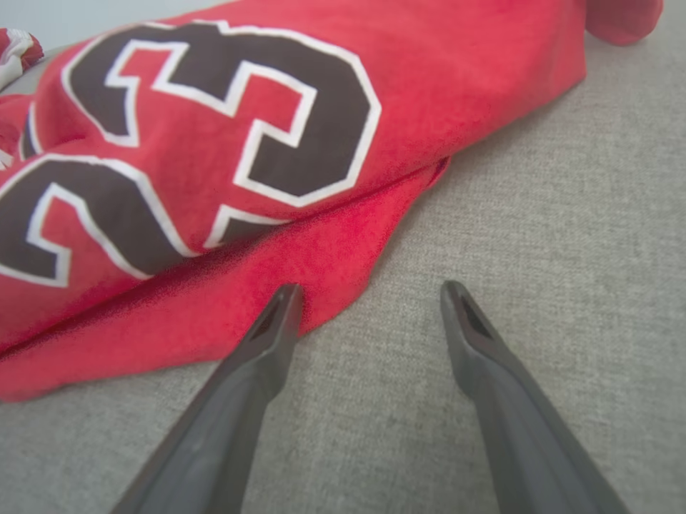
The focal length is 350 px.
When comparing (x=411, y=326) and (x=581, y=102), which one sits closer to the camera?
(x=411, y=326)

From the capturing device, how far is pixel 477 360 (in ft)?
0.248

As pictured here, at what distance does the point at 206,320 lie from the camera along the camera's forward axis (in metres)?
0.114

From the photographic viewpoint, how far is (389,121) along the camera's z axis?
0.329ft

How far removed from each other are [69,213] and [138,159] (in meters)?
0.022

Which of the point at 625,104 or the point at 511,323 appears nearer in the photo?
the point at 511,323

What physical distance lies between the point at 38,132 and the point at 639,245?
0.175m

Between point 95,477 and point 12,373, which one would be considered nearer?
point 95,477

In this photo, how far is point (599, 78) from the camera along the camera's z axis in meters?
0.138

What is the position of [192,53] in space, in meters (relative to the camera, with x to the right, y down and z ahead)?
(-0.038, -0.051, 0.095)

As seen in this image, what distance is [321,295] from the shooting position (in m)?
0.108

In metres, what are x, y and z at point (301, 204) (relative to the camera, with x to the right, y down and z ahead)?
(-0.011, -0.015, 0.101)

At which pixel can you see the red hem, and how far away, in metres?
(326, 257), 0.113 metres

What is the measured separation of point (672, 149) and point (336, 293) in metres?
0.124

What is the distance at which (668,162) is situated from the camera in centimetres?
10.4

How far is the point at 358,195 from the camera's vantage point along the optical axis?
0.346 ft

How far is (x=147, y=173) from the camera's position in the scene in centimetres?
9.1
